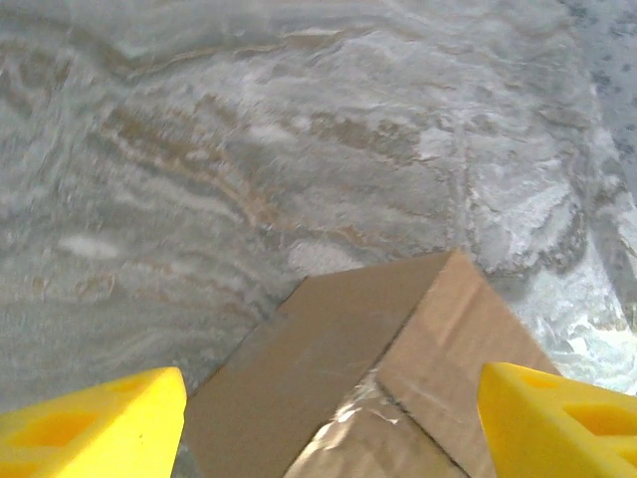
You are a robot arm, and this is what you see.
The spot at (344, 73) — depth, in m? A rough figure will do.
0.36
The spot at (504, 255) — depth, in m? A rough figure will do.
0.42
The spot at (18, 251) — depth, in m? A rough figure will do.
0.23
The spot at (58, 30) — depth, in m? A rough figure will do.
0.26
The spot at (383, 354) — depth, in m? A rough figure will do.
0.14
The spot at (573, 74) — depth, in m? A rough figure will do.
0.54
